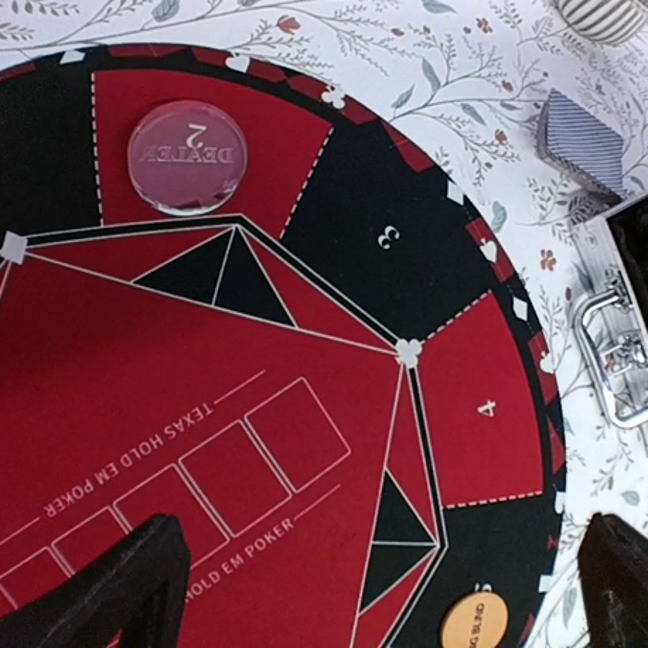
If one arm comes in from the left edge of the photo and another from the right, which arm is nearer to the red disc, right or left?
left

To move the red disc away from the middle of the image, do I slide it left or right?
left

